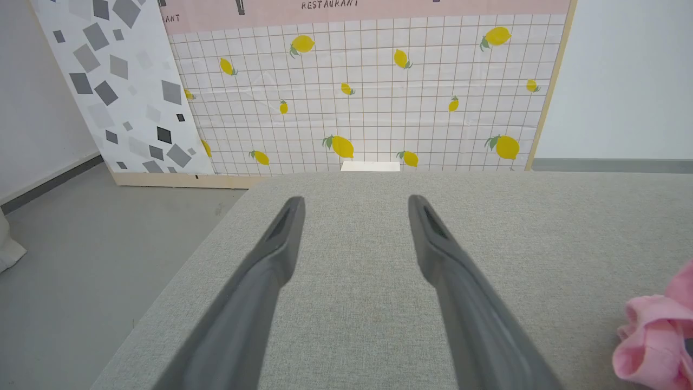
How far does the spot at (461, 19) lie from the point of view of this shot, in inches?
about 28.0 in
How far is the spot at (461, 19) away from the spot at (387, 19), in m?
about 0.199 m
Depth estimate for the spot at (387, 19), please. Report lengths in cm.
about 73.6 cm
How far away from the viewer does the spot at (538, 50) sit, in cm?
about 71.7 cm
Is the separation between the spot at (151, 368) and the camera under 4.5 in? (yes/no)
no
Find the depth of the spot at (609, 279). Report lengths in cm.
about 24.4 cm
